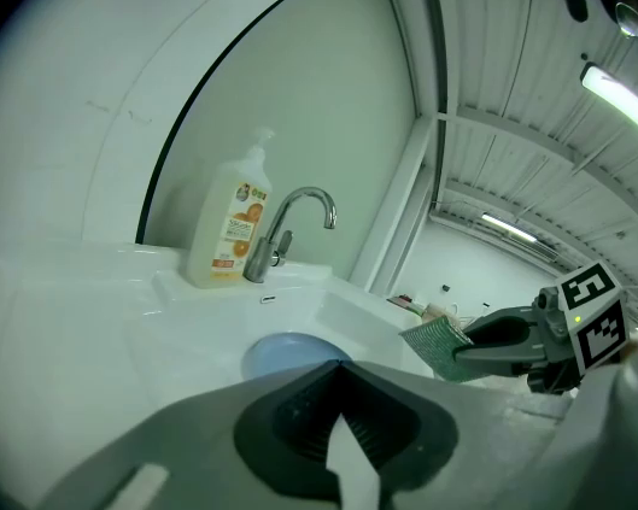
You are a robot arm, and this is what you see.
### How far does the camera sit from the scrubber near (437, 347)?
18 centimeters

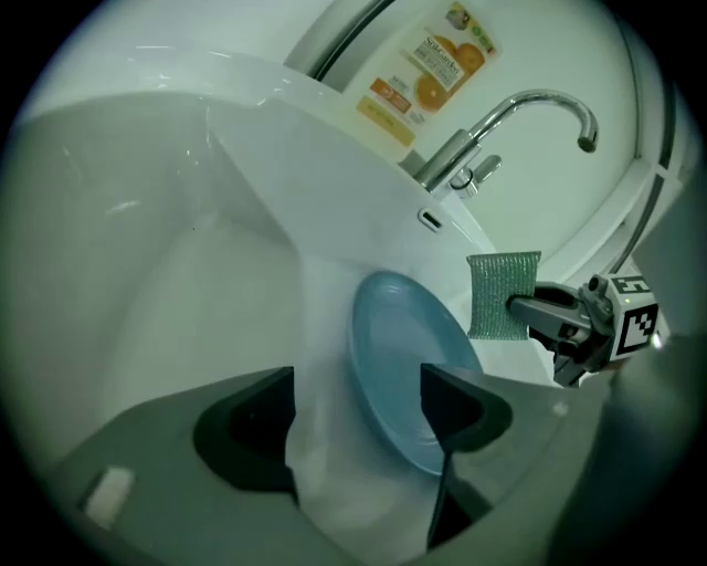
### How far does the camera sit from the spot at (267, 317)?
13 centimeters

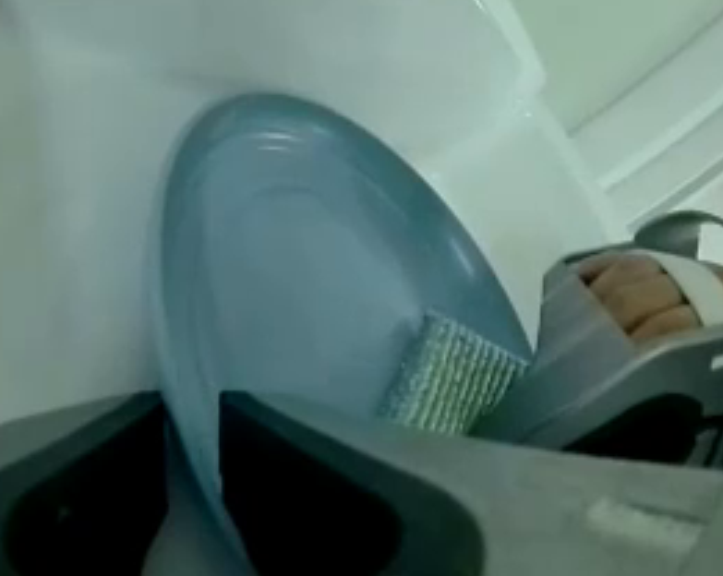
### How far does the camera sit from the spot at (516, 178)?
41 centimeters

